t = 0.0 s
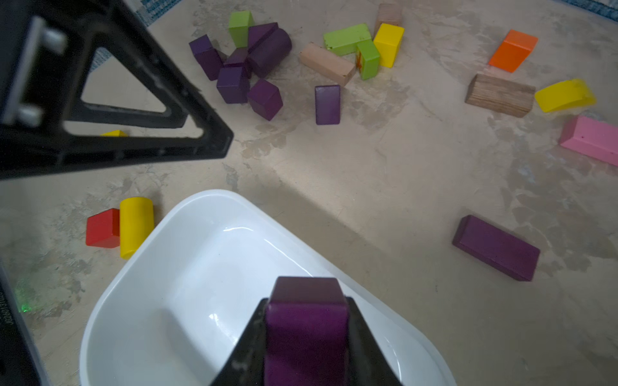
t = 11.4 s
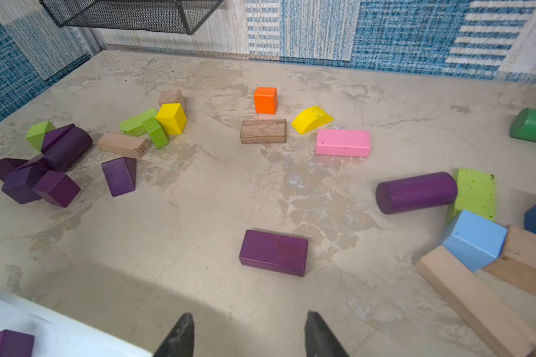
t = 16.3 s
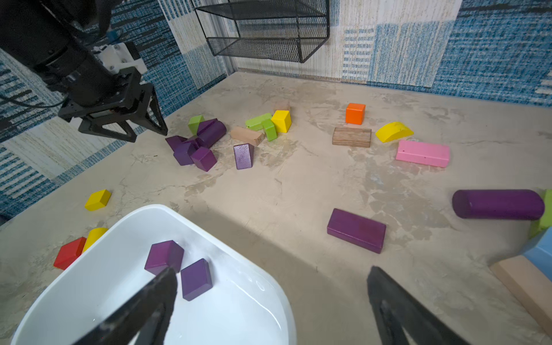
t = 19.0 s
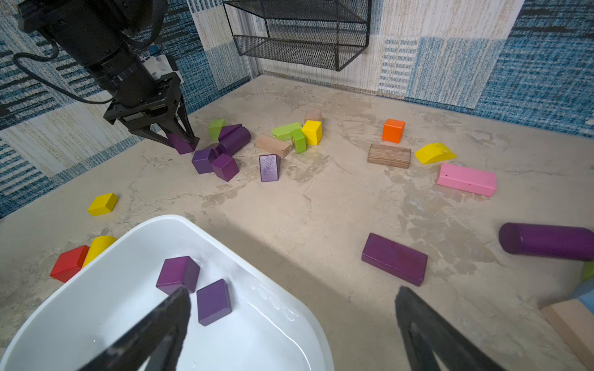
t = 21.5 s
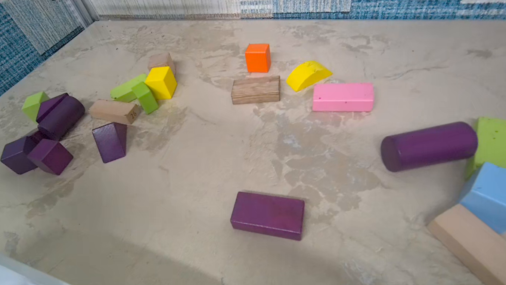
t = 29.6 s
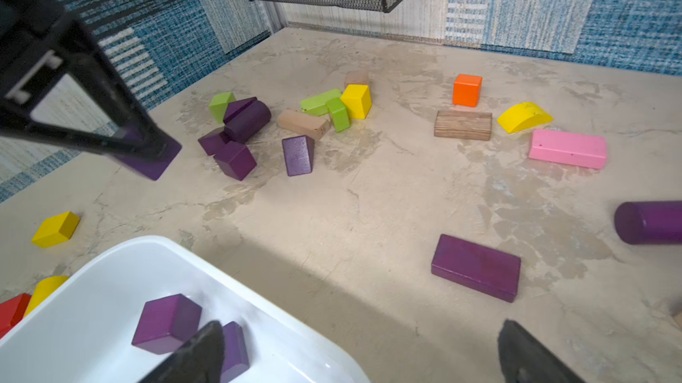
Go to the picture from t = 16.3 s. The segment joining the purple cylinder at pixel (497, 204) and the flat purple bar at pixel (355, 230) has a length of 0.141 meters.
